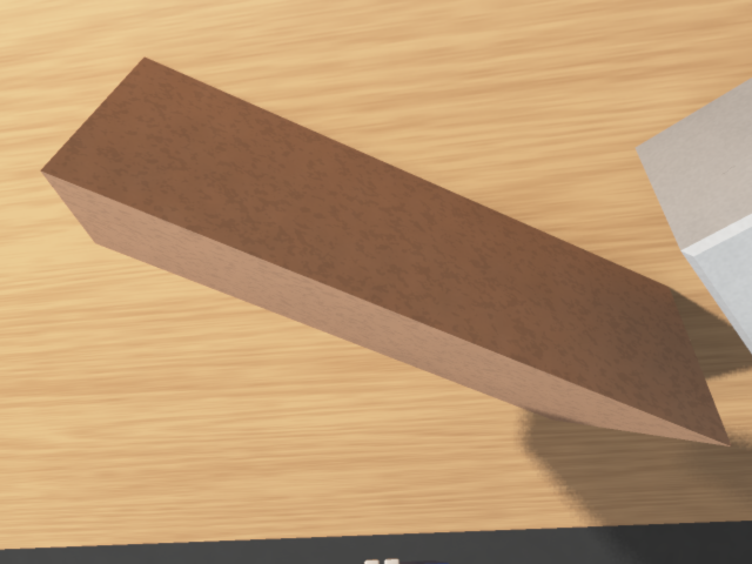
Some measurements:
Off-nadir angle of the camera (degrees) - 37°
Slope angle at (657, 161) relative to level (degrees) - 90°
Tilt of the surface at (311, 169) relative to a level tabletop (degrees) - 90°
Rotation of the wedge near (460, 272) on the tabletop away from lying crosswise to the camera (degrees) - 24°
